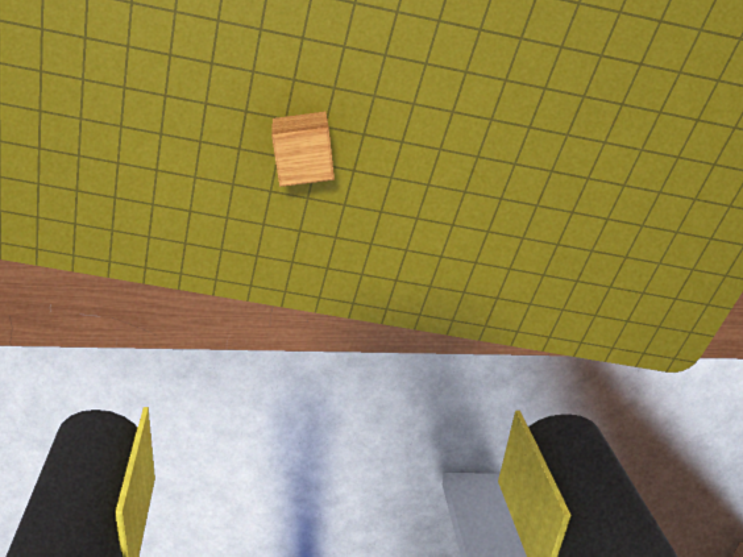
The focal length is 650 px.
**How far forward must the end effector still travel before its fingertips come level with the cube? Measure in cm. Round it.**
26 cm

**How far does the spot at (124,266) sit to either side of the jaws? Measure in cm. Round it.**
left 11 cm

**sideways move needed to align with the spot at (339,273)? Measure in cm. Round it.**
right 3 cm

